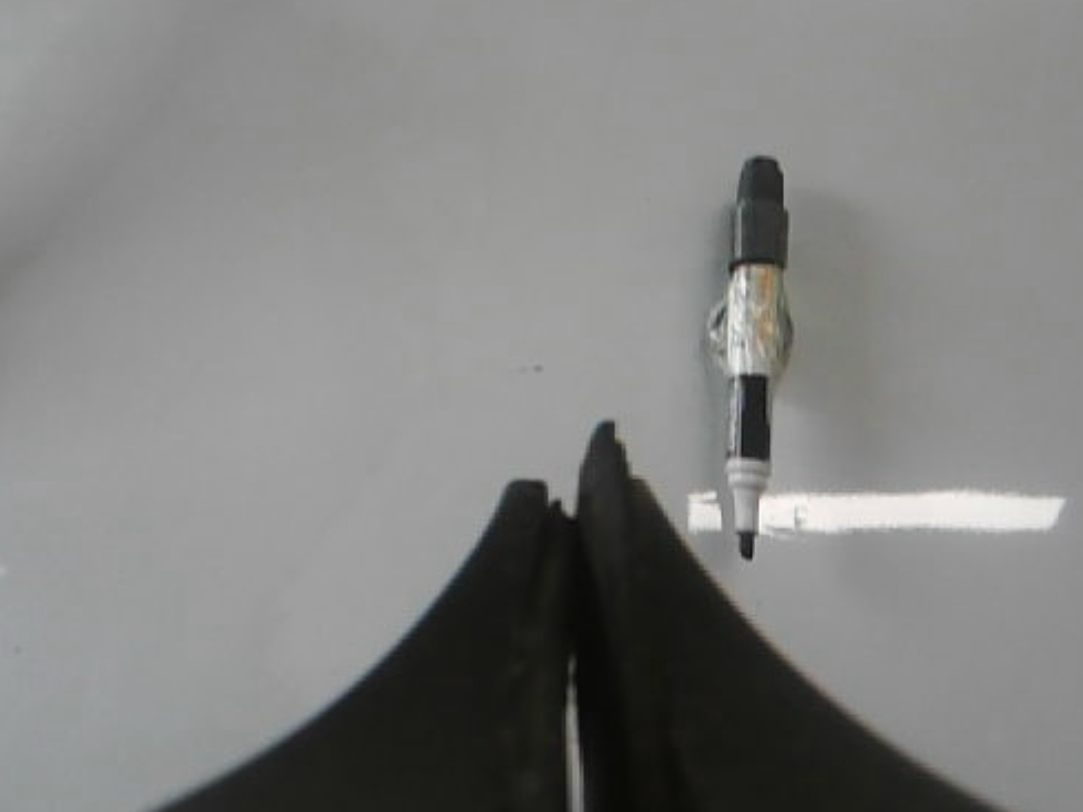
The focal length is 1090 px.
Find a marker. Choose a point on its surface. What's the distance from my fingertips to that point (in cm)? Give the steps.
Where the fingertips would meet: at (577, 623), depth ~ 11.6 cm
Marker: at (749, 325), depth ~ 36.6 cm
Forward = object depth - fingertip depth = 36.6 - 11.6 = 25.0 cm
Right of the fingertips ~ 5.7 cm
Down from the fingertips ~ -2.9 cm
Straight-line distance = sqrt(forward**2 + right**2 + down**2) = sqrt(25.0**2 + 5.7**2 + (-2.9)**2) = 25.8 cm
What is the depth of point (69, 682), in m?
0.363
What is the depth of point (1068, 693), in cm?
35.8
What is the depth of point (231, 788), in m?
0.059
